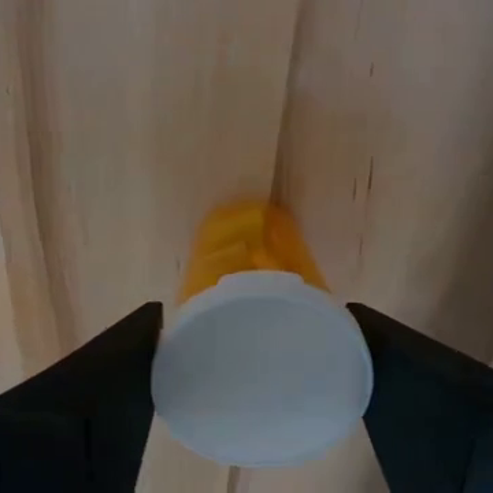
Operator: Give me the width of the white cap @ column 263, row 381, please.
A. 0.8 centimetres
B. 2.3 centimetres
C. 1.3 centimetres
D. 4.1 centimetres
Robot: D
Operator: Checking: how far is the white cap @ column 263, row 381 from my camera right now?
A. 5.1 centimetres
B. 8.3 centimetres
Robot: B
